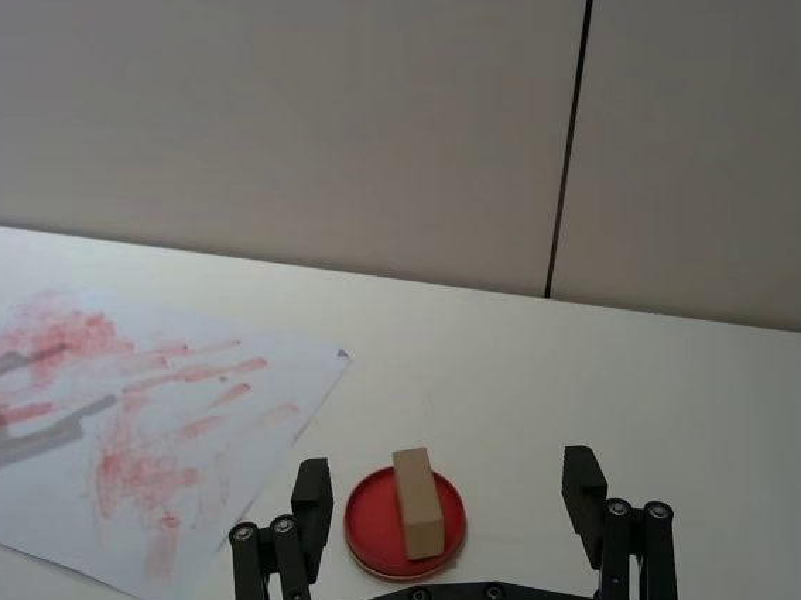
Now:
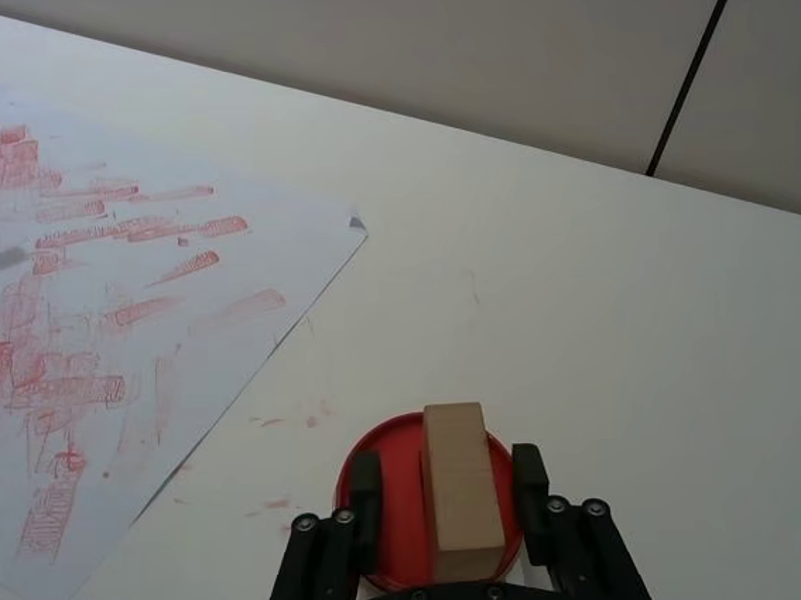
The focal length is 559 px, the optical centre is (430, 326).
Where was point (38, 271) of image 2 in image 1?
[128, 408]
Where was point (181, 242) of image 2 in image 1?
[222, 378]
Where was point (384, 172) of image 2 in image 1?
[359, 317]
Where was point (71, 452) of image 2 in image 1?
[168, 517]
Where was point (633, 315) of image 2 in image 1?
[538, 393]
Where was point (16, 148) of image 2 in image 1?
[98, 328]
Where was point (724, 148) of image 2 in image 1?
[592, 275]
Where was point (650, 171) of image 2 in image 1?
[547, 295]
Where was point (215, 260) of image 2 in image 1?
[247, 388]
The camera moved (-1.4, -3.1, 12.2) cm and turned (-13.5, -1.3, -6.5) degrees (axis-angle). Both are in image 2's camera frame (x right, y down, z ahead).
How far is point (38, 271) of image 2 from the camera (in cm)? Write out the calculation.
Match in image 1: (128, 408)
Lens distortion: small
Without the rotation = (128, 408) rotated by (13.5, 1.3, 6.5) degrees = (144, 242)
Shift in x = 144 - 38 = 106 px
Pixels from centre = 144 - 430 = -286 px
Depth = (focal length × move right - pixels from centre × move ahead) / shift = (559 × (-1.4) - (-286) × 12.2) / 106 = (-782.6 - (-3489.2)) / 106 = 2706.6 / 106 = 25.5 cm
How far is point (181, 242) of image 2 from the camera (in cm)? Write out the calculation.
Match in image 1: (222, 378)
Lens distortion: small
Without the rotation = (222, 378) rotated by (13.5, 1.3, 6.5) degrees = (237, 223)
Shift in x = 237 - 181 = 56 px
Pixels from centre = 237 - 430 = -193 px
Depth = (focal length × move right - pixels from centre × move ahead) / shift = (559 × (-1.4) - (-193) × 12.2) / 56 = (-782.6 - (-2354.6)) / 56 = 1572 / 56 = 28.1 cm
